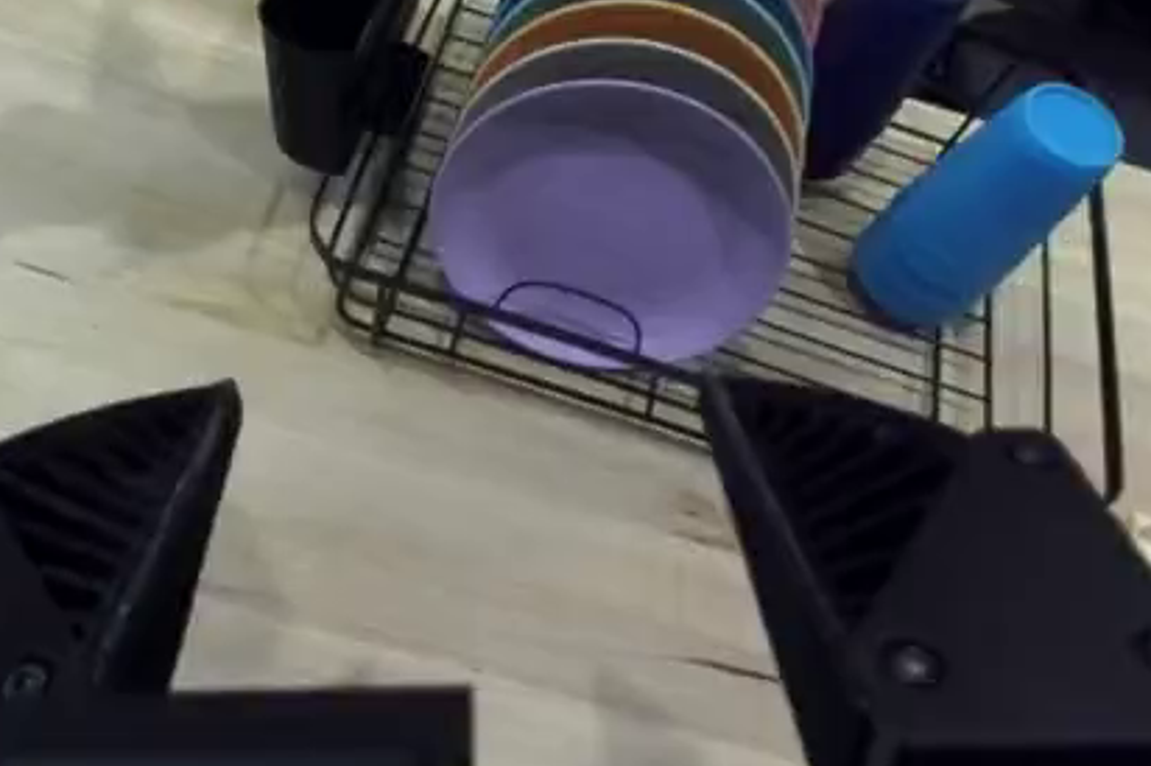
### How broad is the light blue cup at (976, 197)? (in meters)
About 0.068 m.

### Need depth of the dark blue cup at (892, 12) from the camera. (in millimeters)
About 530 mm.

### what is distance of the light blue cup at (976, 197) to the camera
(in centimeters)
About 51.6 cm.

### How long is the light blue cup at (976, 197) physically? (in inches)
About 6.2 in.

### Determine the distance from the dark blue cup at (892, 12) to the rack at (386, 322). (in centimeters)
About 31.0 cm.

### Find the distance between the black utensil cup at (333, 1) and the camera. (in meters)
About 0.555 m.

